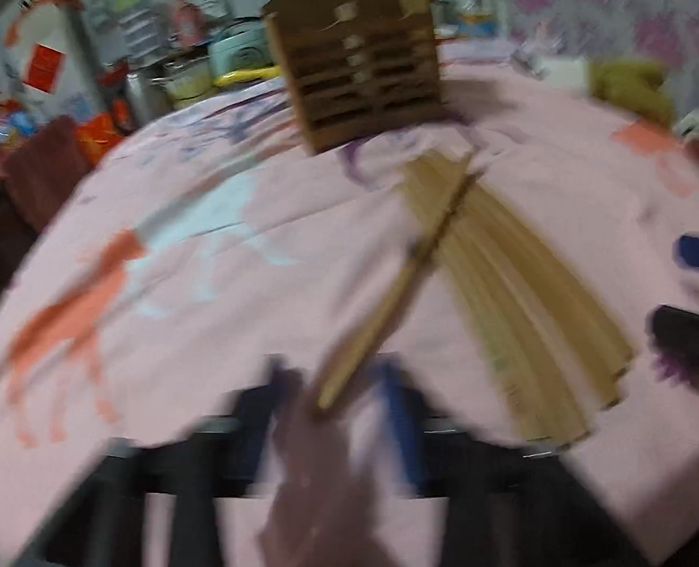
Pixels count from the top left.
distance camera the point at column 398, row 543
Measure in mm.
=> ~79 mm
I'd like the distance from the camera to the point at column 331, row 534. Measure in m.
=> ~0.08 m
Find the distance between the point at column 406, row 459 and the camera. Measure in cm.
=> ~8 cm
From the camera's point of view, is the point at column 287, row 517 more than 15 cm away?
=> nope
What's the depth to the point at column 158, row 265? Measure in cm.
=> ~21 cm
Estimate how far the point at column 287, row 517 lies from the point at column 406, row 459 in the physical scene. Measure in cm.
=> ~5 cm
